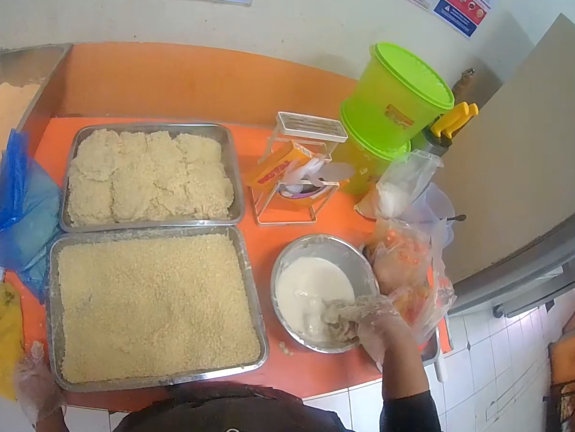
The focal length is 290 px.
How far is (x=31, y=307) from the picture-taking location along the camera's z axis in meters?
0.360

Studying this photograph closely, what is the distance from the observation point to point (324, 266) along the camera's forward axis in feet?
2.016

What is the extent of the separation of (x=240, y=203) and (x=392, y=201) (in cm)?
38.0

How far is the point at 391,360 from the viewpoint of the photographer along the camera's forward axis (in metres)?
0.417

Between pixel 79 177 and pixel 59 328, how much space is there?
296mm

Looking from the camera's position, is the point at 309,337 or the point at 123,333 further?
the point at 309,337

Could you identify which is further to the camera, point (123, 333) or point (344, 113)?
point (344, 113)

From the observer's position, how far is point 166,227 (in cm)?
50.9

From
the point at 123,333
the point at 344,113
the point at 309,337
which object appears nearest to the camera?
the point at 123,333

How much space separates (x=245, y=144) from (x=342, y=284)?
48.3 centimetres

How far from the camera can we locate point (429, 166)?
24.87 inches

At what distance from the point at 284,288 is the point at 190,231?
0.217m

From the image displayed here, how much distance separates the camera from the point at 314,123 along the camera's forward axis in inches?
21.90

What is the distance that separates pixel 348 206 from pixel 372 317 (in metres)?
0.358

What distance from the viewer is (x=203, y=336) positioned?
449 millimetres

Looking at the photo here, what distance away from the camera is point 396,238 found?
61.1 cm

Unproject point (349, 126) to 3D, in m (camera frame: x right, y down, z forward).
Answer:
(0.144, -0.201, 0.632)

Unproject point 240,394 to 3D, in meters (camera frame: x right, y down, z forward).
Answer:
(-0.061, 0.259, 0.362)

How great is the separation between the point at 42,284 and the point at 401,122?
78.0cm

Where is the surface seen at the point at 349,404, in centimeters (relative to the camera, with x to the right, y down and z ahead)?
(35.6, 97.1, 126.8)

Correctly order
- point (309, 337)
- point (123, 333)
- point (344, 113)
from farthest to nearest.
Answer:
point (344, 113) > point (309, 337) > point (123, 333)

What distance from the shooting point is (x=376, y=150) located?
63.7cm
